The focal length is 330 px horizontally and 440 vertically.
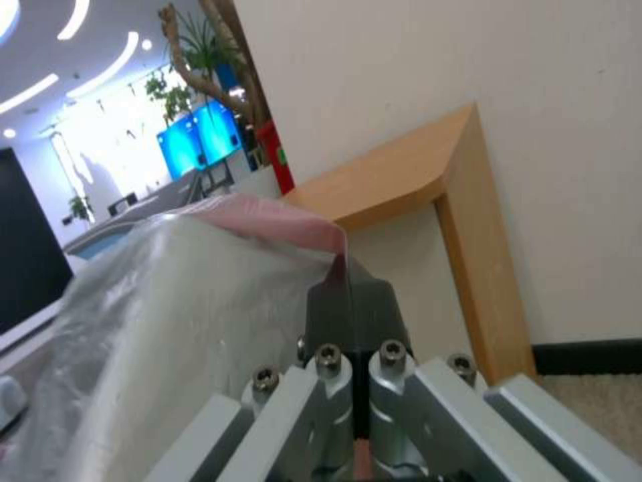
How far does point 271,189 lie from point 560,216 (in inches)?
31.05

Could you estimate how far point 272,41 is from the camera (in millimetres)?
725

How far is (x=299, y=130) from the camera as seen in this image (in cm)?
76.7

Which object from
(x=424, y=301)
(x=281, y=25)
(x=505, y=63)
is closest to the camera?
(x=424, y=301)

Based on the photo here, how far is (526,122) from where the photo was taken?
21.94 inches

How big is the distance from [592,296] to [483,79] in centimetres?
36.9

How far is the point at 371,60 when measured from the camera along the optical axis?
640mm

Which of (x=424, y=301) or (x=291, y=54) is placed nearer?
(x=424, y=301)

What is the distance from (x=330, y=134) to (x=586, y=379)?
633 mm

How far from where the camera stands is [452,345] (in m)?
0.36

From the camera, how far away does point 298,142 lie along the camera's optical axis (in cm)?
77.8

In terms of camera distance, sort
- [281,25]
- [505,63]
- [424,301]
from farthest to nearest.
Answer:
[281,25], [505,63], [424,301]

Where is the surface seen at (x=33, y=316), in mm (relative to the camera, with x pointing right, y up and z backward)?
(-4286, -831, -4820)

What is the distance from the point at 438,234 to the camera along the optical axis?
0.32 metres

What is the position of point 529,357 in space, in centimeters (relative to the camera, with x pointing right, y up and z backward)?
(40.1, -16.6, -62.0)

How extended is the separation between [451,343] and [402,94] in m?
0.41

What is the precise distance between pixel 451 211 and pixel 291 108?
0.53m

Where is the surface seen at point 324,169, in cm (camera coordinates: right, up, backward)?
(0.9, 12.9, -76.7)

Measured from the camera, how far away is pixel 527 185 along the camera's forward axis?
1.926 ft

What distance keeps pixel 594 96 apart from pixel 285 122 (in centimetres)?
58.4

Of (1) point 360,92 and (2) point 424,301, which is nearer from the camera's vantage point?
(2) point 424,301

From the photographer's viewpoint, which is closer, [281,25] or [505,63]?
[505,63]

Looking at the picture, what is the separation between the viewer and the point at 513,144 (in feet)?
1.89
